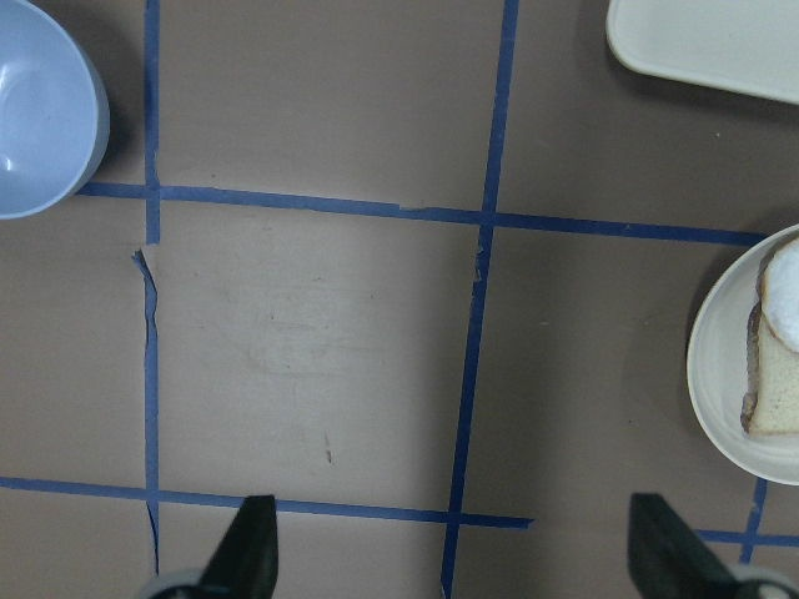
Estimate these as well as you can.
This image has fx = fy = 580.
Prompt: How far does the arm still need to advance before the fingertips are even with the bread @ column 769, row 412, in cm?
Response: 26.3 centimetres

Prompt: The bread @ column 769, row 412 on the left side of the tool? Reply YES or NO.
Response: NO

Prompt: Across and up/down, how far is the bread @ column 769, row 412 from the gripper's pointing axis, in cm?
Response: right by 25.6 centimetres, down by 5.4 centimetres

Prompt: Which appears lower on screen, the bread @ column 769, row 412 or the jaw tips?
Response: the jaw tips

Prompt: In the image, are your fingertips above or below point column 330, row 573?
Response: above

